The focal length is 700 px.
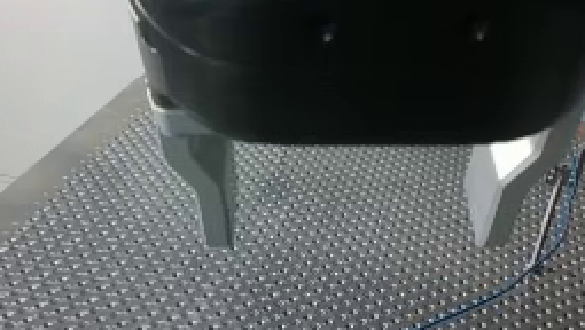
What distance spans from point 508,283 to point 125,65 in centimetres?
129.8

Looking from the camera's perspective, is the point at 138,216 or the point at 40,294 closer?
the point at 40,294

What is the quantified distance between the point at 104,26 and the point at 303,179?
1.053 meters

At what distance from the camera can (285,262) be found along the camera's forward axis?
723 mm

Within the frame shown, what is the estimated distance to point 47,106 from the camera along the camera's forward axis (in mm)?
1914

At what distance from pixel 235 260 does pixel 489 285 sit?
26.4 cm

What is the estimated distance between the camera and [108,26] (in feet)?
5.701

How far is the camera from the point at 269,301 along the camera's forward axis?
669 millimetres

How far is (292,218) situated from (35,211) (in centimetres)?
28.6

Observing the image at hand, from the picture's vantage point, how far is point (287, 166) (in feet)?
2.949

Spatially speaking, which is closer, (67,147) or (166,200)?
(166,200)

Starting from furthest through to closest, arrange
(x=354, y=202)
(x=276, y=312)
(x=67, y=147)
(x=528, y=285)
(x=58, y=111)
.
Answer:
(x=58, y=111)
(x=67, y=147)
(x=354, y=202)
(x=528, y=285)
(x=276, y=312)

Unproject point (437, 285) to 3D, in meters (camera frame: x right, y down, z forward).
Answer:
(0.148, 0.123, 0.704)

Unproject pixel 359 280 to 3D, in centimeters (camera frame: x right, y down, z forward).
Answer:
(6.8, 11.8, 70.4)

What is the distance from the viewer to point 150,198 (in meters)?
0.815

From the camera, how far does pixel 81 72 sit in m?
1.827

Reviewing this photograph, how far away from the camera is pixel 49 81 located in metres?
1.871

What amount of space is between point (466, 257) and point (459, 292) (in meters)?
0.063

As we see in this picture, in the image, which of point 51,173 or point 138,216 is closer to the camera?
point 138,216

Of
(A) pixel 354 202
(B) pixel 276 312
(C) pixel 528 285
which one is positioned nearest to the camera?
(B) pixel 276 312

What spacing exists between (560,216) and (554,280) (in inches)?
5.10

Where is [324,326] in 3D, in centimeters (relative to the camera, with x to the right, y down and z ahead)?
(3.0, 15.1, 64.3)

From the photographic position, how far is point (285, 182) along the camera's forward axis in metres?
0.864
